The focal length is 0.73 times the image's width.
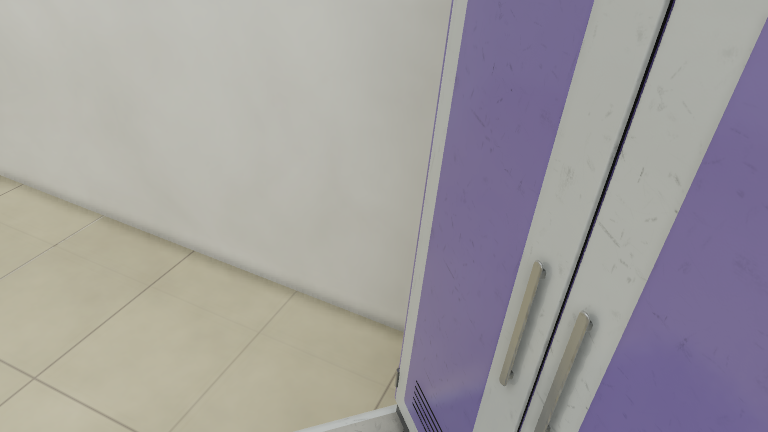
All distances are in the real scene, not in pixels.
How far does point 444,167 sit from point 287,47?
0.562 metres

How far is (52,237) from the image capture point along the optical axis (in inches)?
55.63

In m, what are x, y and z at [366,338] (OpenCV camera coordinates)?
(-0.038, 0.265, 1.220)

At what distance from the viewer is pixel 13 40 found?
1307mm

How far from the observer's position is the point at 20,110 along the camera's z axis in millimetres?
1429

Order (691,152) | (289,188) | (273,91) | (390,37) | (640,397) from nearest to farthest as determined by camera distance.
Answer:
(691,152) → (640,397) → (390,37) → (273,91) → (289,188)

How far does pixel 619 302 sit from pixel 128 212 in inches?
53.58

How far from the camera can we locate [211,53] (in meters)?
1.084

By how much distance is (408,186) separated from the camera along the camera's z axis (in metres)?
1.046

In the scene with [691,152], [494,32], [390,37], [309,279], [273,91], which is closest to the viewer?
[691,152]

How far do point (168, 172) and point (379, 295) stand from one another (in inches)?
22.35

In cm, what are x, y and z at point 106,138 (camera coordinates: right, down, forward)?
(-65.9, -18.4, 134.2)

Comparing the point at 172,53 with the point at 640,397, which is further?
the point at 172,53

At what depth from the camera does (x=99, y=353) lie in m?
1.129

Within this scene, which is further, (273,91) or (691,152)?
(273,91)

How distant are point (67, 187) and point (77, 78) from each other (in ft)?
1.192

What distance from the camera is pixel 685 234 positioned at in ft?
0.987

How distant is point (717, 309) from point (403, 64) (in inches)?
28.32

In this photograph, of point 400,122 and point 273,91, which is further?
point 273,91

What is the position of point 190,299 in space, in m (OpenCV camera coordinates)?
(-0.437, 0.188, 1.274)

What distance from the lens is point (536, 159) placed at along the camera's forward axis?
416 mm

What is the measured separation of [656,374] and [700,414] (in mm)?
32

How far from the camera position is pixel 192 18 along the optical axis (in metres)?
1.062
